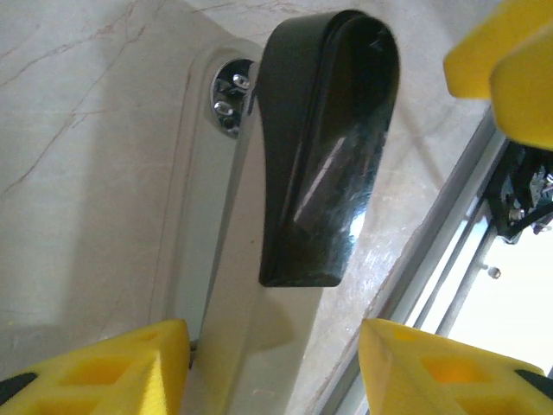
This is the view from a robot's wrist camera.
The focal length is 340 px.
[request] on the wrist cam picture how far up or down is the stapler @ (324, 156) from where the fingers aim
[cm]
[reply] up: 5 cm
[request] Tell me if the stapler @ (324, 156) is further right than the fingers.
[reply] yes
